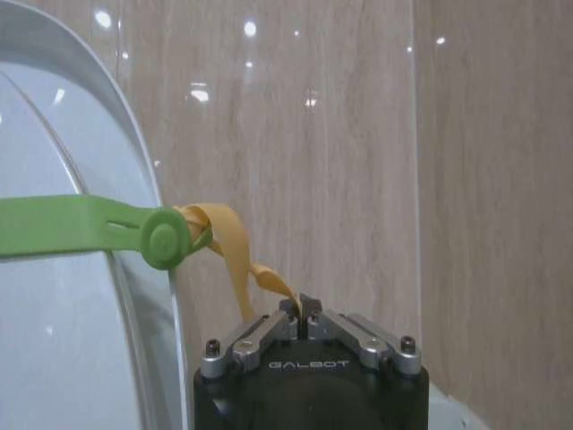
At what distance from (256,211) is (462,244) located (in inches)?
11.45

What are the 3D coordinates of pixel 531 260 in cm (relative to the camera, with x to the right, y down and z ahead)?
(25.2, 3.3, 30.4)

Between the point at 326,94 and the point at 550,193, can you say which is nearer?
the point at 550,193

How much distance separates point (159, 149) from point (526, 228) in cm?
46.4

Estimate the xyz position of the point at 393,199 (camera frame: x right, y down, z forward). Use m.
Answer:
(0.154, -0.022, 0.441)

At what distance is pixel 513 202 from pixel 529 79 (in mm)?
99

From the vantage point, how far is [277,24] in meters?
0.464

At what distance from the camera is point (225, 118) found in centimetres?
43.6

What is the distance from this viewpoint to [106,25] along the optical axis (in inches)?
17.01

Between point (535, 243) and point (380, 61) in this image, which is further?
point (380, 61)

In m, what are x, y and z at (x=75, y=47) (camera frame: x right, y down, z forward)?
(-0.149, -0.089, 0.198)

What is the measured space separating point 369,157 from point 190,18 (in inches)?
12.66

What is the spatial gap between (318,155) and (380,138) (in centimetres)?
10.0

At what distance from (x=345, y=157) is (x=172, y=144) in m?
0.257

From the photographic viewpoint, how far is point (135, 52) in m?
0.433

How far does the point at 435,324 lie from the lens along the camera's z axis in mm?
420

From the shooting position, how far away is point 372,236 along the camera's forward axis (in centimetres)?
43.1

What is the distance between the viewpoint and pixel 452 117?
42.2cm

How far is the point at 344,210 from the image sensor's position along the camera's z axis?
1.422ft

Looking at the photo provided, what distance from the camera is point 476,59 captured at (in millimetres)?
378
